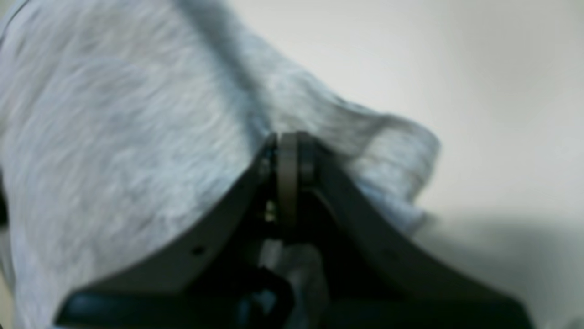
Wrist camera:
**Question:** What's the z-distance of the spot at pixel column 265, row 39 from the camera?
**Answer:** It's roughly 13.2 centimetres from the lens.

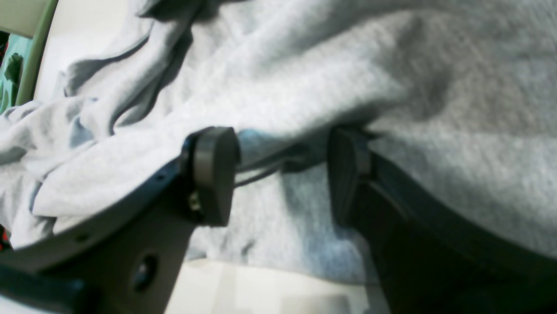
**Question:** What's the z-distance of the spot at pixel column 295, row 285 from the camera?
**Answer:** It's roughly 11.9 centimetres from the lens.

